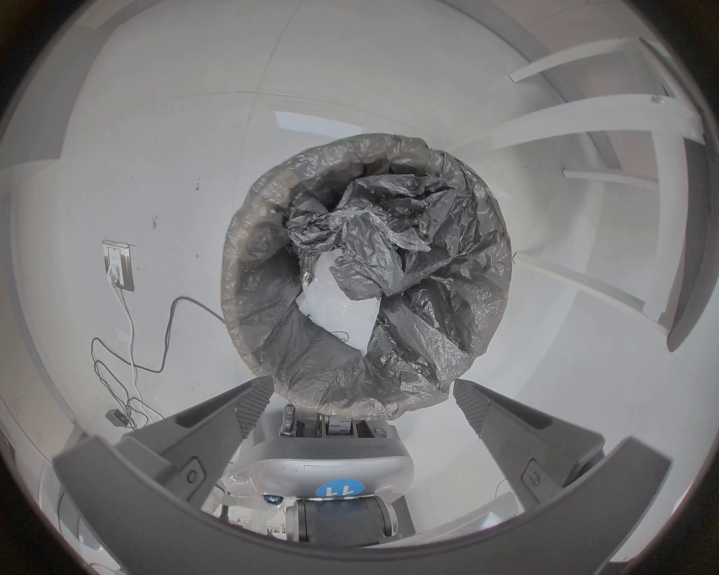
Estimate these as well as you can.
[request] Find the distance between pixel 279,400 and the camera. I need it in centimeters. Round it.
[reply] 49 cm
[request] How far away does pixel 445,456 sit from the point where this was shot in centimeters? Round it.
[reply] 92 cm
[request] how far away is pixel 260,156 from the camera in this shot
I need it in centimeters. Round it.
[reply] 27 cm
